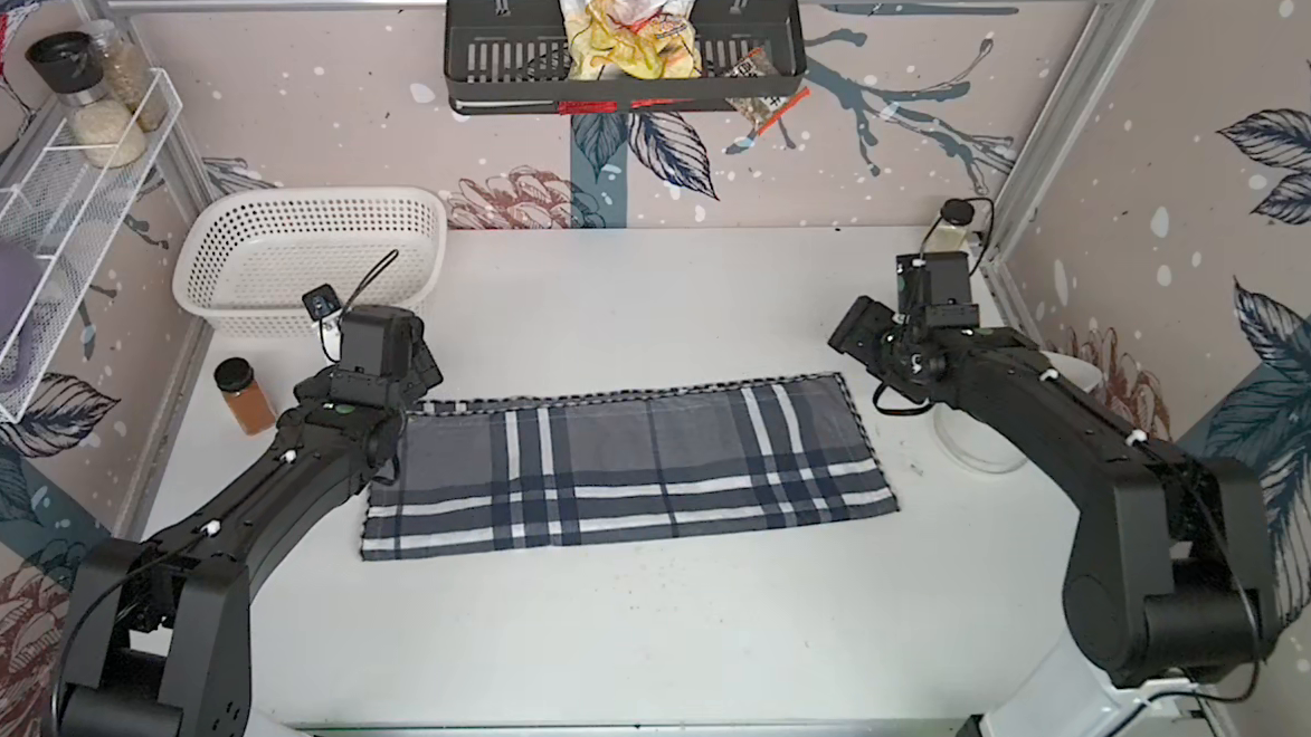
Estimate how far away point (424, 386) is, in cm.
84.7
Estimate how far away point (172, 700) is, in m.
0.440
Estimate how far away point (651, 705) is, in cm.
84.5
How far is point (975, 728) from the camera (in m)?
0.672
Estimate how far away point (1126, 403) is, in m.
1.002
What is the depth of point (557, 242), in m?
1.260
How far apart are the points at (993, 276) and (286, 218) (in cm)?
107.4
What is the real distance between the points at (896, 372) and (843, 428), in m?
0.223
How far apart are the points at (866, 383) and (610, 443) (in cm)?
35.3
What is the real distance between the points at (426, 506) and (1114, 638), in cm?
66.8
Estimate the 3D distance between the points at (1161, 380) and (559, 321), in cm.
73.2
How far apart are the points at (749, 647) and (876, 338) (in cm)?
35.2
